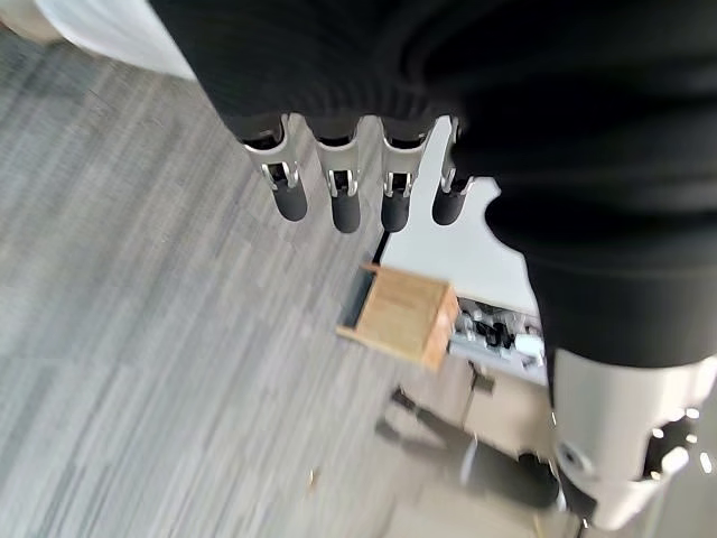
Compute the norm of the vector from the surface at 457,155 to the surface at 660,410. (Unit: centimeters)
About 6.9 cm.
Compute the norm of the vector from the surface at 346,387 to the surface at 557,435. (Unit: centimeters)
About 153.2 cm.
Compute the norm of the vector from the surface at 344,396 to the surface at 388,322. (Unit: centimeters)
About 48.5 cm.
Of the two, the surface at 613,385 and the surface at 346,387, which one is farther back?
The surface at 346,387.
which of the surface at 557,435 and the surface at 660,410 does the camera see from farther away
The surface at 557,435.
what is distance of the surface at 457,155 to the camera
(Unit: centimeters)
About 6.5 cm.
